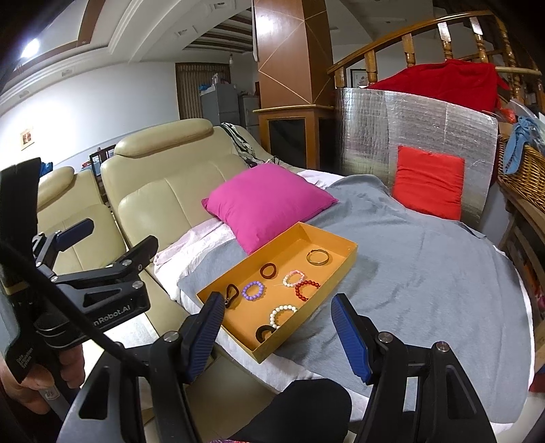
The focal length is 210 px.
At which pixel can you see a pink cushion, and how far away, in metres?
(267, 204), 0.678 metres

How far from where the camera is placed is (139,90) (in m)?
2.78

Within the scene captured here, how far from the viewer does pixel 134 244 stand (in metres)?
0.69

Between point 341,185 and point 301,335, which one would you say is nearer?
point 301,335

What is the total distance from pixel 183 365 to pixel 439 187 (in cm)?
118.3

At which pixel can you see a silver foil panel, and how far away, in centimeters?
[409, 136], 91.1 centimeters

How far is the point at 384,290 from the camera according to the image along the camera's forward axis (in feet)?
1.49

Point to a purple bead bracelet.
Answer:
(253, 290)

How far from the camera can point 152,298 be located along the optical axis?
52.5 centimetres

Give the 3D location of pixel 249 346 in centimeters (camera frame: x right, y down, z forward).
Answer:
(-5.5, 21.6, 38.1)

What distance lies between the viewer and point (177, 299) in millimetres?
559

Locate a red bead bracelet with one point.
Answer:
[307,289]

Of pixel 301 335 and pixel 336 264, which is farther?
pixel 336 264

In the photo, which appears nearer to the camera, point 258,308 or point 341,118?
point 258,308

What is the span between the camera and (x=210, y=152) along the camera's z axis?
987 millimetres

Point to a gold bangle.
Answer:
(317, 256)

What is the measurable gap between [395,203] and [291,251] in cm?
59.5

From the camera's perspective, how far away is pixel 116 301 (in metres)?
0.09

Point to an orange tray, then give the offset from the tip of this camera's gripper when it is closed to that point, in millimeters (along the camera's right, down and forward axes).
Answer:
(346, 264), offset (171, 26, 362)

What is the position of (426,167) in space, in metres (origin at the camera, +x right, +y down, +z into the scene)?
(0.803, -0.385, 0.856)

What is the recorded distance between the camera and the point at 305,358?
35.5 cm

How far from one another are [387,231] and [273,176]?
47.9cm

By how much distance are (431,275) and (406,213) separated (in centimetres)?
40.2
